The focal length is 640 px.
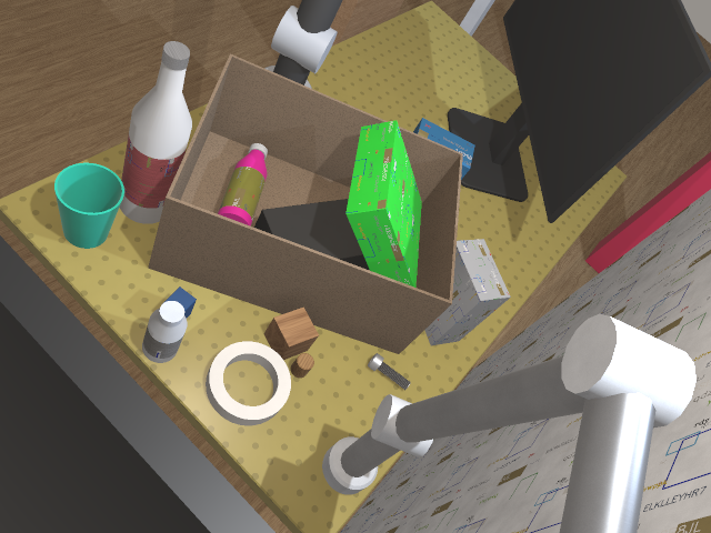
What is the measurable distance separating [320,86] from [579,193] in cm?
54.7

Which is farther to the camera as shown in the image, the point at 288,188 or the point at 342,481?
the point at 288,188

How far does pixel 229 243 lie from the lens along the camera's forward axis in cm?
84.9

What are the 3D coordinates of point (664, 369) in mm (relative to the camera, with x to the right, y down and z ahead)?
(184, 61, 383)

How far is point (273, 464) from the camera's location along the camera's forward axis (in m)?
0.85

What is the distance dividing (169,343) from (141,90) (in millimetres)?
1756

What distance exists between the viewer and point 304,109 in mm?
1031

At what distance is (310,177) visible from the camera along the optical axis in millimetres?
1134

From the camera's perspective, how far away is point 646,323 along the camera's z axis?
3.362ft

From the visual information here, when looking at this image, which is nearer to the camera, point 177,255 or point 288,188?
point 177,255

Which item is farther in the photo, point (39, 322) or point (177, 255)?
point (177, 255)

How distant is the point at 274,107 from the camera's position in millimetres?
1036

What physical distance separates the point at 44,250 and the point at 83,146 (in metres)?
1.36

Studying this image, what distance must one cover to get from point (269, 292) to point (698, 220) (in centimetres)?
90.2

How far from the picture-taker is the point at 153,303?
90.0 centimetres

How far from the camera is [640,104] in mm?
941

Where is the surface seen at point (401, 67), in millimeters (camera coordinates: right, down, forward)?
(101, -436, 1411)
